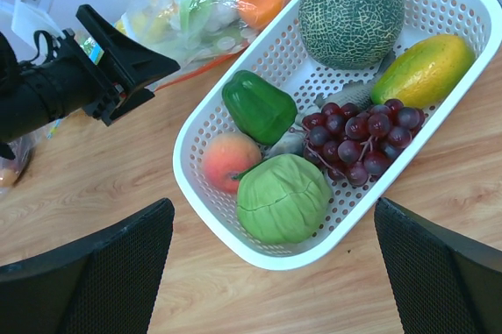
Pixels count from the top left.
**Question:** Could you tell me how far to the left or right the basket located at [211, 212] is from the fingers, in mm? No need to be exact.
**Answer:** left 67 mm

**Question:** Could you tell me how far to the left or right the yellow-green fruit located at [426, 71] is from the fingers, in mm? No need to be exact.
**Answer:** right 151 mm

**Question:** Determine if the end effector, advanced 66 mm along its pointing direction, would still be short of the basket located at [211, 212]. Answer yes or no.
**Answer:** yes

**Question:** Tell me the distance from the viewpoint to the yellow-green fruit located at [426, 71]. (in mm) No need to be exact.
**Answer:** 340 mm

